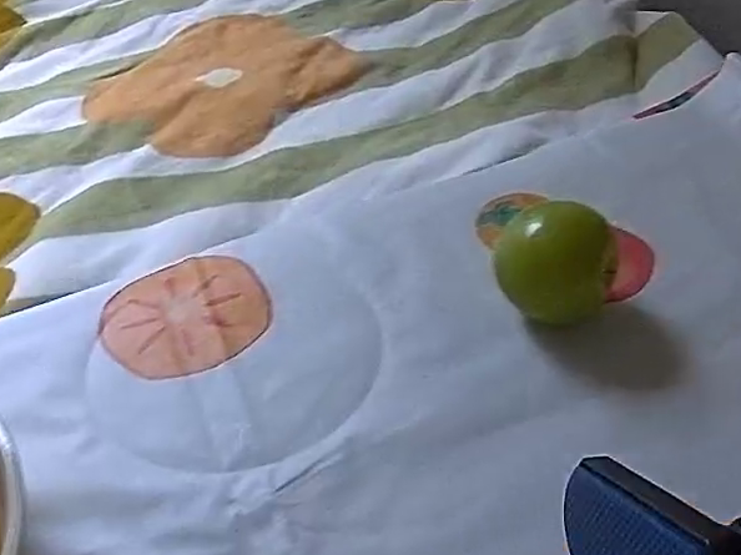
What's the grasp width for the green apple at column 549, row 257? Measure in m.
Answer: Looks like 0.050 m.
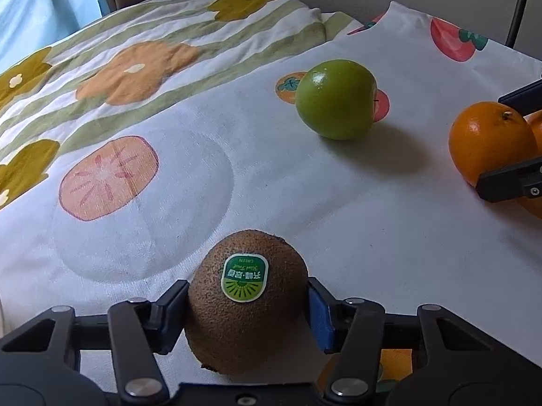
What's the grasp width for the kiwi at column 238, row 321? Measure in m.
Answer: Looks like 0.043 m.
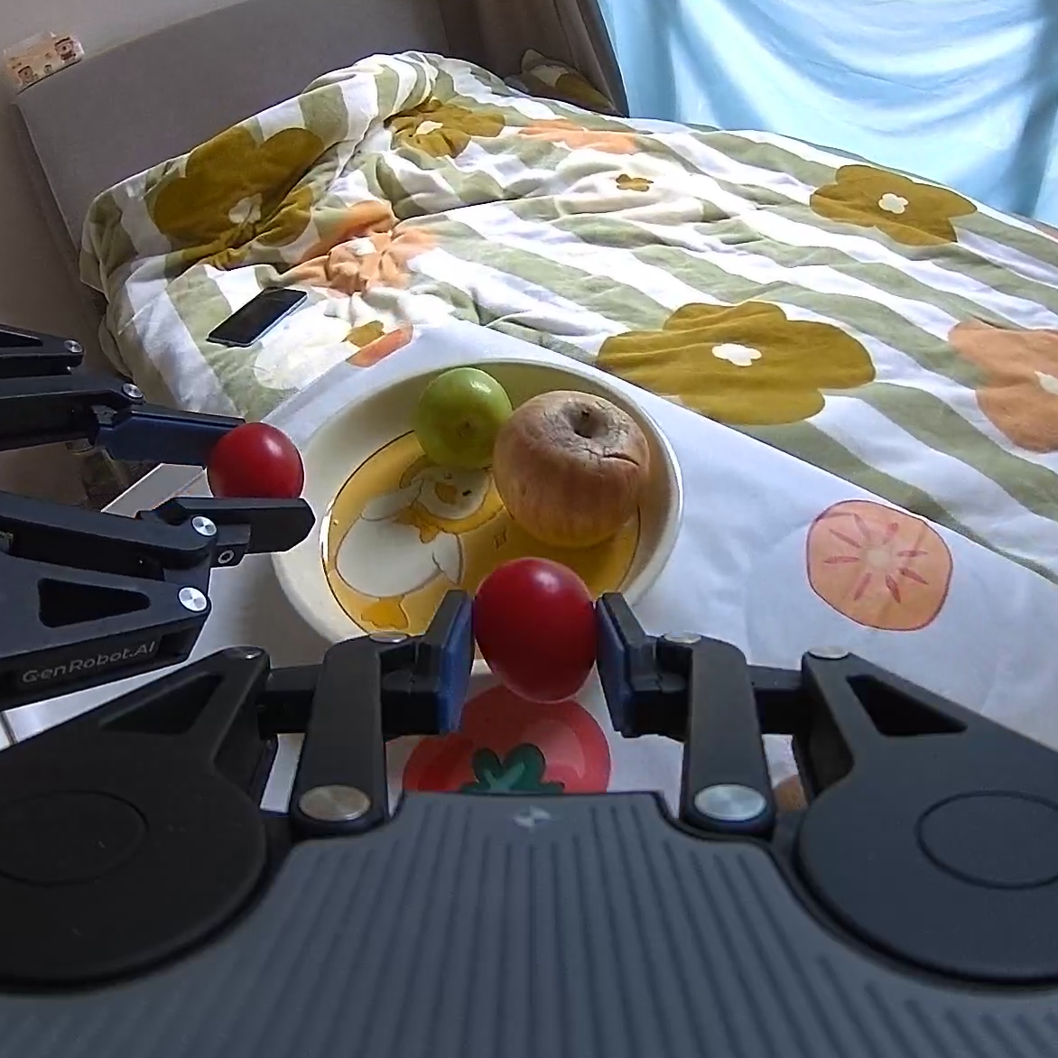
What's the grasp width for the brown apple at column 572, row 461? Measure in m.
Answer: Looks like 0.067 m.
